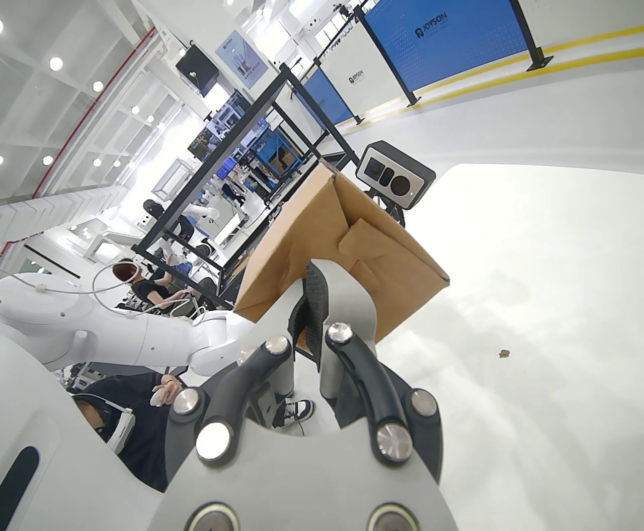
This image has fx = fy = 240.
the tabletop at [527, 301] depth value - 349mm
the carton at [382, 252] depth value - 144mm
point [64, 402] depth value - 233mm
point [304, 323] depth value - 118mm
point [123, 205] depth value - 4802mm
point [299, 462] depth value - 55mm
